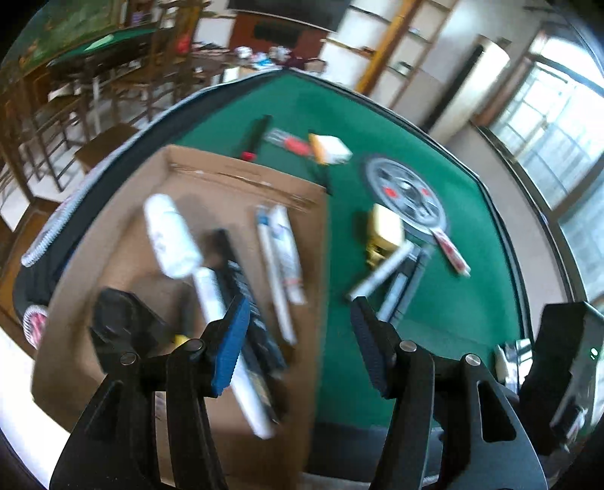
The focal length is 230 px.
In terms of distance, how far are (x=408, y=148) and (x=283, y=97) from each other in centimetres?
35.8

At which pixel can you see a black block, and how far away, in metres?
(121, 320), 0.123 metres

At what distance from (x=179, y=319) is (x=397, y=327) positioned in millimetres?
228

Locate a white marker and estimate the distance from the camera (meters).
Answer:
(381, 271), 0.259 meters

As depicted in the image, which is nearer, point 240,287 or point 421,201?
point 240,287

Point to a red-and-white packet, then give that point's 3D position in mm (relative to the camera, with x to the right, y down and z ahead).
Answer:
[453,253], at (268, 10, 342)

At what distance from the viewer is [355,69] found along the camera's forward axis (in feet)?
6.251

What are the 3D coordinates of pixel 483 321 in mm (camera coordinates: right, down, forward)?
(325, 132, 303)

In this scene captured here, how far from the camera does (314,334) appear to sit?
17.2cm

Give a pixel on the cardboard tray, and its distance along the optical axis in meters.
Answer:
(125, 234), 0.187 meters

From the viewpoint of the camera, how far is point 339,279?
254mm

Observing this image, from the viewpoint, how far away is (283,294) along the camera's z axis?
0.688ft

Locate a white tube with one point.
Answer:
[247, 397]

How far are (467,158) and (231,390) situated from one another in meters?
2.316

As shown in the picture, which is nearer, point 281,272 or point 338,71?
point 281,272

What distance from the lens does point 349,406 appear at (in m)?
0.181

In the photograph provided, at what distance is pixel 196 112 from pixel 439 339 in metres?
0.526

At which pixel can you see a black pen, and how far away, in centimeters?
(257, 136), 33.4 centimeters

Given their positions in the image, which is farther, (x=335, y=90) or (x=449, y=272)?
(x=335, y=90)

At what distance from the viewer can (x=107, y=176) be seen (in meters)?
0.211

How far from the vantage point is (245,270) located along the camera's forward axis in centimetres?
21.4

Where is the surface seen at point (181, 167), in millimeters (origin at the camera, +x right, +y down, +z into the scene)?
(-145, -99, 251)

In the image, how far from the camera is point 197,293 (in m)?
0.184
